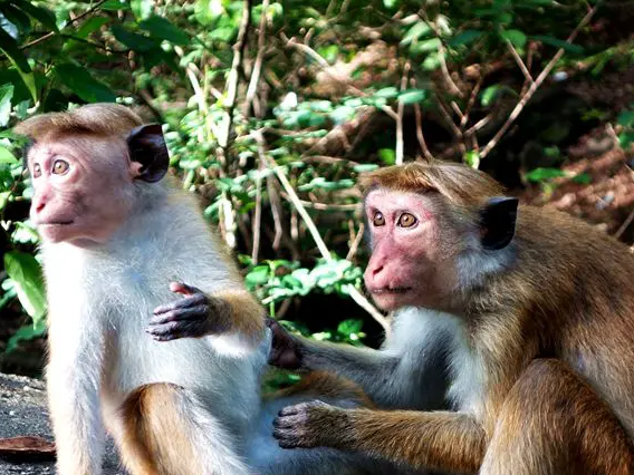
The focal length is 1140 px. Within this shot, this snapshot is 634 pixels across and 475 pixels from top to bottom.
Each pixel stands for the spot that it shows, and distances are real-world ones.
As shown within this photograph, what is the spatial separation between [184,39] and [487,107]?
21.9 ft

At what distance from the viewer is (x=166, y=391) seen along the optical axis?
3634 millimetres

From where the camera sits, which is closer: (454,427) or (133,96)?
(454,427)

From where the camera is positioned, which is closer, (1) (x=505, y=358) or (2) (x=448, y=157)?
(1) (x=505, y=358)

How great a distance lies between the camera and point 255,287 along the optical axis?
6.60m

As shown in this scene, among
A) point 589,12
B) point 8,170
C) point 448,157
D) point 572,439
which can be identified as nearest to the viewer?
point 572,439

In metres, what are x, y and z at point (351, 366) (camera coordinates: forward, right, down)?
(4.51, 0.13, 0.51)

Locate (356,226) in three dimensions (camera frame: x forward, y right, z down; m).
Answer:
(8.92, 0.31, -0.08)

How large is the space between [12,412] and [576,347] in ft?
9.04

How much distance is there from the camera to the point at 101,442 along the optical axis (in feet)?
12.3

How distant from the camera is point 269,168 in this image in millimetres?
6828

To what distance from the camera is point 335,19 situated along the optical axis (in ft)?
27.7

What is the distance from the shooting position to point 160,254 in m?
4.00

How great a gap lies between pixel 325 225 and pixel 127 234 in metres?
5.60

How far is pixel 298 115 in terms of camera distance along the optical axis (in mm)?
6280

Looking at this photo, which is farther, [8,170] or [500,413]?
[8,170]

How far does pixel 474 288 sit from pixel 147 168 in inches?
47.1

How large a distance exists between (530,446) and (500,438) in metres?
0.10

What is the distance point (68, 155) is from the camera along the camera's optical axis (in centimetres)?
375

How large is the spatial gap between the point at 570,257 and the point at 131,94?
206 inches

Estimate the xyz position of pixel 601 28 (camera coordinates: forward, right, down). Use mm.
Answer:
(12514, 3050, -2247)

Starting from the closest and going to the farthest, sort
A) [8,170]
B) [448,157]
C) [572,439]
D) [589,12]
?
[572,439] < [8,170] < [589,12] < [448,157]

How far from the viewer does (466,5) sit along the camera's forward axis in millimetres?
8291
